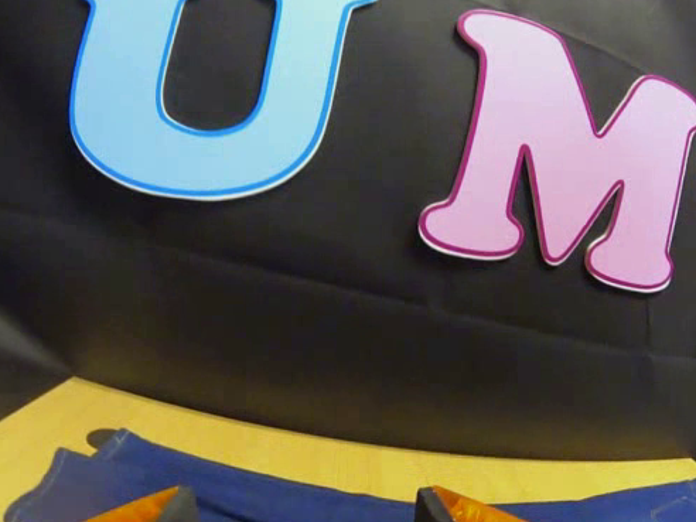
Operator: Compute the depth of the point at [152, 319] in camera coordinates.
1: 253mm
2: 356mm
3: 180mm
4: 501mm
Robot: 4
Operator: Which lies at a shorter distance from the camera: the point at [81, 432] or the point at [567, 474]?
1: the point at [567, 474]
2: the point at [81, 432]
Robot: 2
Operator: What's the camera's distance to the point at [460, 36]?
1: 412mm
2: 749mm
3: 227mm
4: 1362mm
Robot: 1
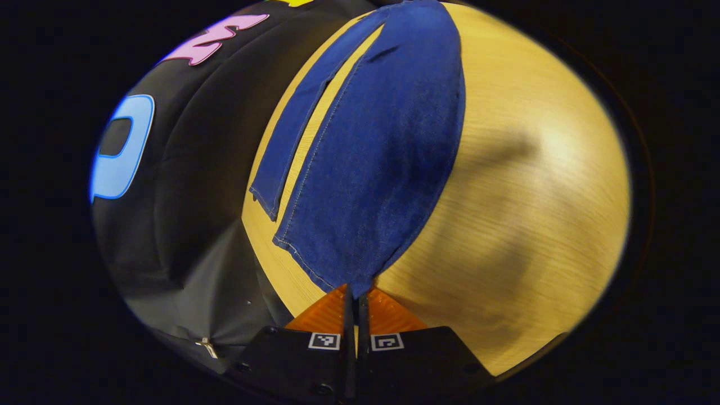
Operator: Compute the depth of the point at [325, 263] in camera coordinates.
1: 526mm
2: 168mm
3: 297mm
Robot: 2
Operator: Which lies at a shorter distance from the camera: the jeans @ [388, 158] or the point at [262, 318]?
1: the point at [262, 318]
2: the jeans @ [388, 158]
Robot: 2
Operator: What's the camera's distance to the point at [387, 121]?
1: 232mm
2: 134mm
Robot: 2
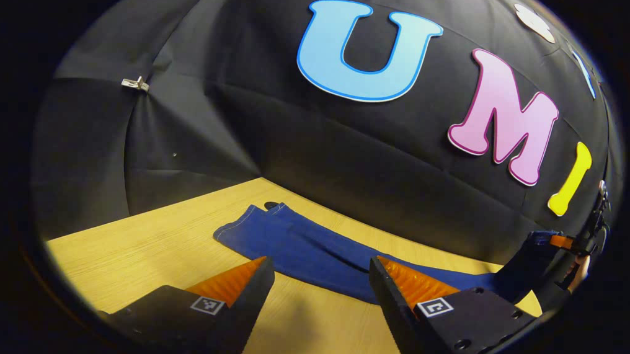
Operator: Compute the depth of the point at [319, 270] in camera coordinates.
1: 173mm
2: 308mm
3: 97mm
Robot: 2
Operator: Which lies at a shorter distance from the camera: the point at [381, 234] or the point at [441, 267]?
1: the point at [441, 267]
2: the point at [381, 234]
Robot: 1
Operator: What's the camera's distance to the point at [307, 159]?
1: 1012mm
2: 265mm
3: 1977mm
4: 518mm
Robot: 4
